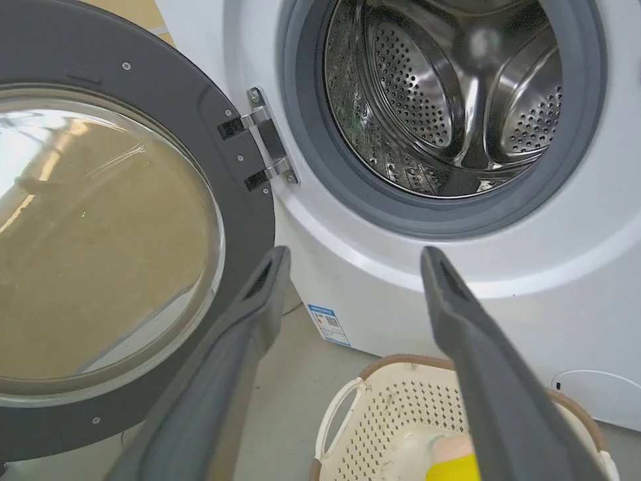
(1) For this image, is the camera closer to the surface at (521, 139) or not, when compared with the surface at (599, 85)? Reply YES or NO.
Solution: NO
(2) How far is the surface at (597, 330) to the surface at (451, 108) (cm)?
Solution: 50 cm
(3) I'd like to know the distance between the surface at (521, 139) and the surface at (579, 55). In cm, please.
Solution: 44 cm
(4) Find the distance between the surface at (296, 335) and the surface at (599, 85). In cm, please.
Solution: 75 cm
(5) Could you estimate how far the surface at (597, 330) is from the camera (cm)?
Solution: 33 cm
